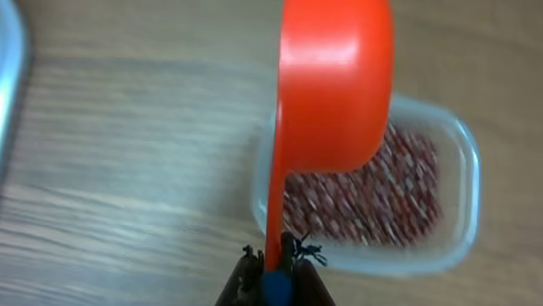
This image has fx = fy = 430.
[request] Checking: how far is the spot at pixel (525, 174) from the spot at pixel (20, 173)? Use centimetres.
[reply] 42.5 centimetres.
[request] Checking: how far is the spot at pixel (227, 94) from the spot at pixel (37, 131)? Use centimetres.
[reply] 14.7 centimetres.
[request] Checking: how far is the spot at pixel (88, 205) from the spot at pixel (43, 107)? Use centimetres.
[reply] 8.3 centimetres.
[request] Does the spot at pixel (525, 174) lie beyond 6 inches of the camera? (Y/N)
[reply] Y.
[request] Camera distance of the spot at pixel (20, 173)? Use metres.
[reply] 0.323 metres.
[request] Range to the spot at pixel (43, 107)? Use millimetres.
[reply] 330 millimetres.
